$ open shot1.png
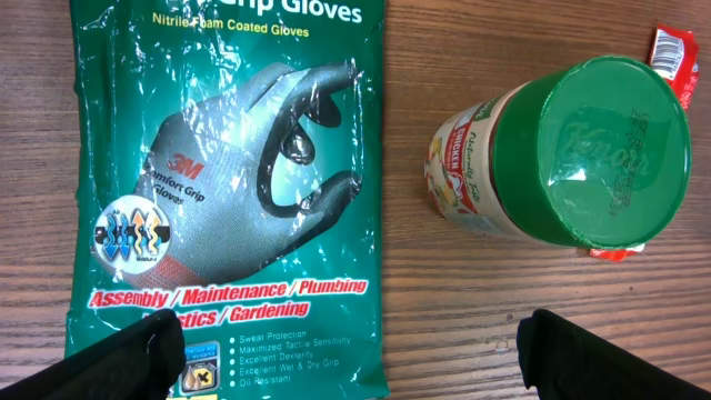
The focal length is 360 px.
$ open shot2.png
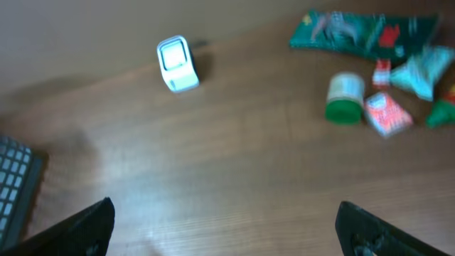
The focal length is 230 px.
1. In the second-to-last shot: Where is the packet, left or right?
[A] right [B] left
B
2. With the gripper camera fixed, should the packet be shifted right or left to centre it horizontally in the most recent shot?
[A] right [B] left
B
